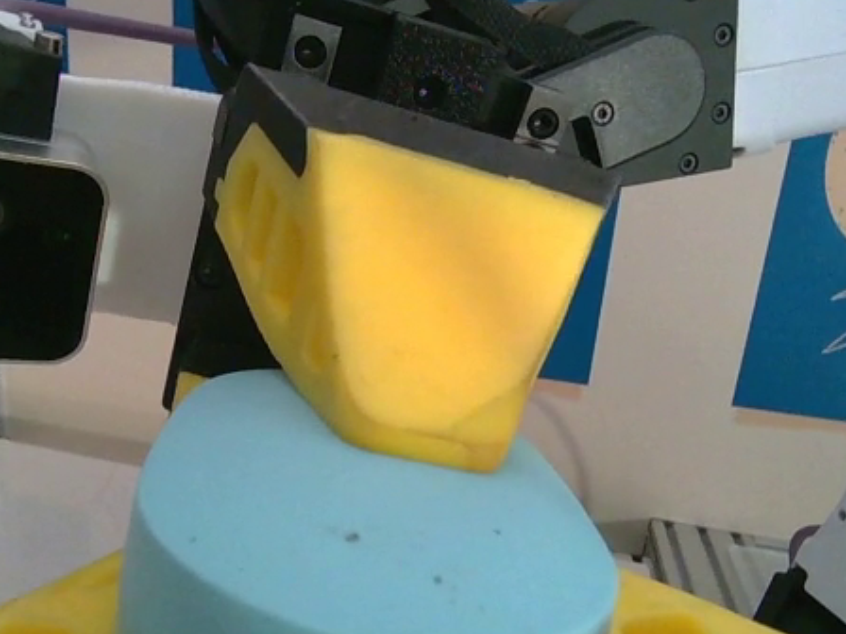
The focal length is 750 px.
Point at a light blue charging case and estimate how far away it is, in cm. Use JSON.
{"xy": [335, 602], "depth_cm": 5.2}
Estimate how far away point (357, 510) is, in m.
0.063
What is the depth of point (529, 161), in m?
0.083
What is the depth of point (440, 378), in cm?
7.2
